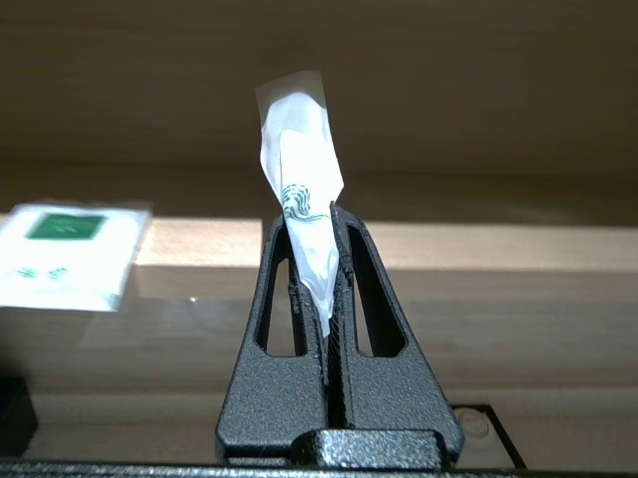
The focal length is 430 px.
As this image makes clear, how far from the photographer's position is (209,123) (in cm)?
35.4

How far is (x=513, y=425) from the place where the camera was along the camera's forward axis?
0.517m

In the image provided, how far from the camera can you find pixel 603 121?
404mm

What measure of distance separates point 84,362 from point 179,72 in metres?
0.296

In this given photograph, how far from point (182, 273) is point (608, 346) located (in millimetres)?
493

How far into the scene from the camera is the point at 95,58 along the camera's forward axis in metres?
0.319

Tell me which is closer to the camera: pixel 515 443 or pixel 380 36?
pixel 380 36

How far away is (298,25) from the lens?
1.085 feet

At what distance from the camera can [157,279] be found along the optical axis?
0.223 metres

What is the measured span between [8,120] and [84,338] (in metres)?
0.207

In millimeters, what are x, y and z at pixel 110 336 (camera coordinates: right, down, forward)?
(-203, 96, 404)

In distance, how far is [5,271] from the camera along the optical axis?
0.652 ft

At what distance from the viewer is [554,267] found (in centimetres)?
26.7

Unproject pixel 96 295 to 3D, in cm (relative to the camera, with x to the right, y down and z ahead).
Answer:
(-10.2, 2.6, 18.9)

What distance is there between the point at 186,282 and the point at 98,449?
0.316m

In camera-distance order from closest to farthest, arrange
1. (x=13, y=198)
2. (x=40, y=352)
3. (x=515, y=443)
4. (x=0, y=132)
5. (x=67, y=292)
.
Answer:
(x=67, y=292), (x=13, y=198), (x=0, y=132), (x=40, y=352), (x=515, y=443)

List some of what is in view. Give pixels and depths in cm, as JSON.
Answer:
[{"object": "brown wood-grain ledge", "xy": [520, 248], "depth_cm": 28.7}, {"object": "narrow white tube-like pouch", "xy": [301, 166], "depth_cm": 12.9}]

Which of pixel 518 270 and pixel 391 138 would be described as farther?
pixel 391 138
